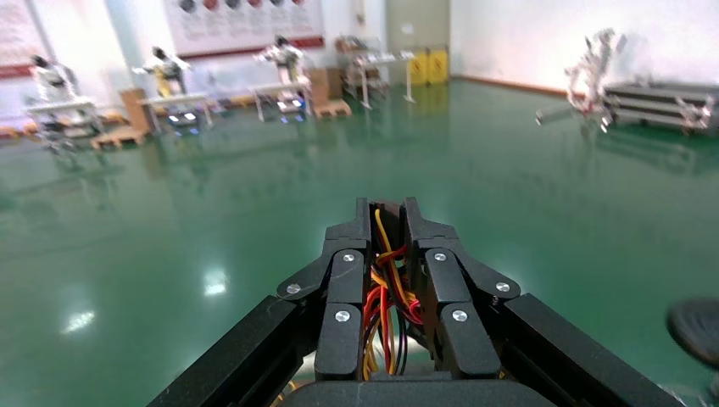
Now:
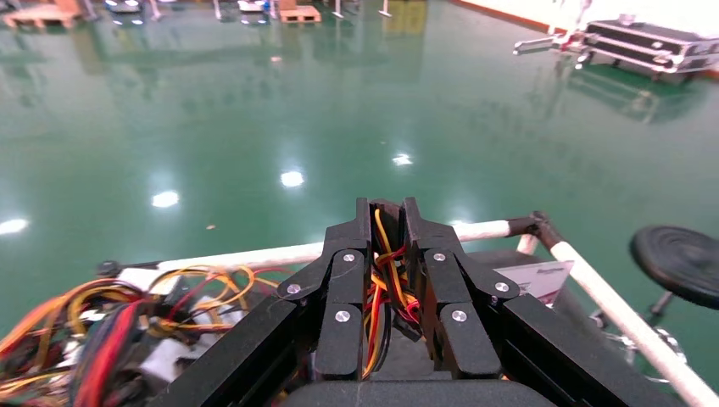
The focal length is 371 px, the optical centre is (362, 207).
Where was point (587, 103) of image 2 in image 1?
[617, 165]
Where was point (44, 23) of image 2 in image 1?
[121, 142]
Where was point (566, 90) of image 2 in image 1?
[596, 151]
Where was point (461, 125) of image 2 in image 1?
[490, 198]
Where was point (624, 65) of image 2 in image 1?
[651, 124]
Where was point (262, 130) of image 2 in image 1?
[301, 217]
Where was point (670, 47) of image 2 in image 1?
[695, 103]
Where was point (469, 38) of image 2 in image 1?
[491, 112]
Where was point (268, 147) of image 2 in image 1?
[307, 234]
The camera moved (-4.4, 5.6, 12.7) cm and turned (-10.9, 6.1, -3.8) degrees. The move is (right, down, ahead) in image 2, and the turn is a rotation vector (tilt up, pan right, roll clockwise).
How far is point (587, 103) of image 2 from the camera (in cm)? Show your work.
Match in image 1: (617, 165)
Lens distortion: small
Corrected for the turn = (617, 165) rotated by (10.9, -6.1, 3.8) degrees = (575, 112)
Parallax in x = 575 - 587 = -12 px
Pixels from centre = 575 - 362 = 213 px
Depth = (focal length * move right - pixels from centre * move ahead) / parallax = (371 * (-4.4) - 213 * 12.7) / (-12) = (-1632.4 - 2705.1) / (-12) = -4337.5 / (-12) = 361.5 cm
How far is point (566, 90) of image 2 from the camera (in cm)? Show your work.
Match in image 1: (596, 151)
Lens distortion: small
Corrected for the turn = (596, 151) rotated by (10.9, -6.1, 3.8) degrees = (558, 96)
Parallax in x = 558 - 566 = -8 px, too small to triangulate
Depth by eye ≈ 390.5 cm
